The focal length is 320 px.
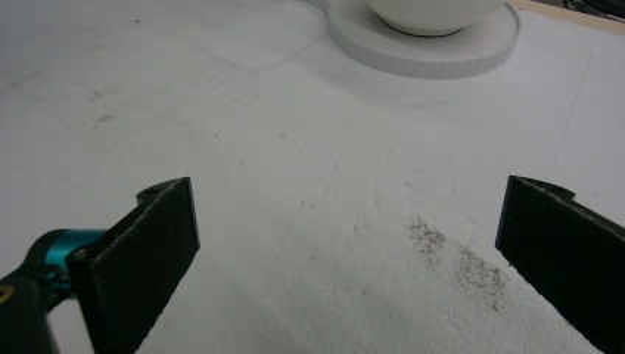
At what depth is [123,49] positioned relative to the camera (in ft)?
0.92

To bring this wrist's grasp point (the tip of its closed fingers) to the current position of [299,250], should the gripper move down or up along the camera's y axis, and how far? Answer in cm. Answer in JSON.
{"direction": "down", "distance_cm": 3.0}

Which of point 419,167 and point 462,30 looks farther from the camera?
point 462,30

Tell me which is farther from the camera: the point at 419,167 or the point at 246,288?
the point at 419,167

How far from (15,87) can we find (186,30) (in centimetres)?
14.2

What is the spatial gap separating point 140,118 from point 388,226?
18.1cm

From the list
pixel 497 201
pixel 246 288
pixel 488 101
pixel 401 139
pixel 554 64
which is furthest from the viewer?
pixel 554 64

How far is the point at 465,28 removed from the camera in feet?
0.88

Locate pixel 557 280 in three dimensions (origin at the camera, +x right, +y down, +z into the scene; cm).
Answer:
(5.8, 2.5, 7.5)

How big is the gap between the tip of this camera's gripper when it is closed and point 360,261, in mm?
57

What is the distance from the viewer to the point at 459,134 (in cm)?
20.9

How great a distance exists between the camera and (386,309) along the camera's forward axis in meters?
0.14

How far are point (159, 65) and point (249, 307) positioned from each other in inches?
8.54

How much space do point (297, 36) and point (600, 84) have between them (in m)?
0.24

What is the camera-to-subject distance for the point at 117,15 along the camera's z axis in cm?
32.2

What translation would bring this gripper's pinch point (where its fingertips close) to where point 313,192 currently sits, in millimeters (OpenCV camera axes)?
(-8, 2, 69)

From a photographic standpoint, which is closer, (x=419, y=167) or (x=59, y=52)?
(x=419, y=167)

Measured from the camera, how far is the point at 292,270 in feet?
0.50

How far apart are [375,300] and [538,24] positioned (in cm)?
31.1

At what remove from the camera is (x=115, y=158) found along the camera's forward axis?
0.20 meters

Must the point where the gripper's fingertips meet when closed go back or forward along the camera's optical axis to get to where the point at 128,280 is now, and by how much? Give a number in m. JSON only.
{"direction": "back", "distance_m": 0.050}

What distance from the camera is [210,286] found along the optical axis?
149mm

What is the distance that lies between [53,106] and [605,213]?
35.9 centimetres

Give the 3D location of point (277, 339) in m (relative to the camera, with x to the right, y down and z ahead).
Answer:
(-0.014, 0.069, 0.134)

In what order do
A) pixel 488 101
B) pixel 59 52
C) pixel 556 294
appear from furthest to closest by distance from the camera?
pixel 59 52 → pixel 488 101 → pixel 556 294

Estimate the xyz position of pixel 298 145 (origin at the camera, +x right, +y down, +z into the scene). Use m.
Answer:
(-0.009, -0.020, 0.204)

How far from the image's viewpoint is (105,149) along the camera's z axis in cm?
20.5
